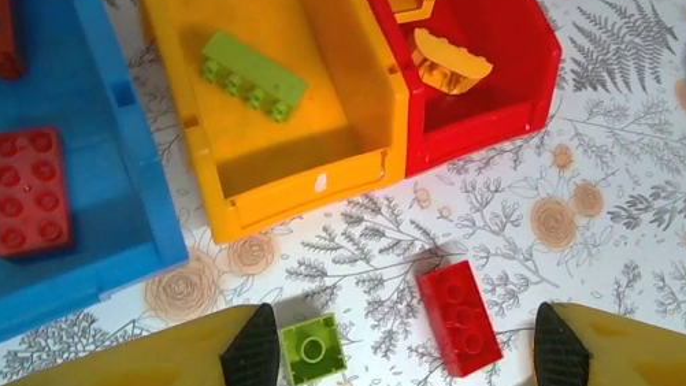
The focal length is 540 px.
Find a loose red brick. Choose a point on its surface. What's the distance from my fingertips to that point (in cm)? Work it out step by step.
Where the fingertips would meet: at (406, 328), depth: about 9.4 cm
Loose red brick: at (456, 318), depth: about 32.9 cm
Forward = object depth - fingertip depth = 32.9 - 9.4 = 23.5 cm
Right of the fingertips: about 3.6 cm
Down from the fingertips: about 8.0 cm
Total distance = sqrt(forward^2 + right^2 + down^2) = sqrt(23.5^2 + 3.6^2 + 8.0^2) = 25.1 cm
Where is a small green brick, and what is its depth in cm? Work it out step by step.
Location: (312, 349)
Edge pixels: (303, 322), (321, 378)
Size in the image = sqrt((321 - 303)^2 + (378 - 322)^2) = 59 px
Actual size: about 3.1 cm
Depth = focal length * actual size / size in the image = 540 * 3.1 / 59 = 28.4 cm
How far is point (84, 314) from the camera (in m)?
0.279
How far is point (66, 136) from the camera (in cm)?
30.1
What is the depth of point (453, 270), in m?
0.339
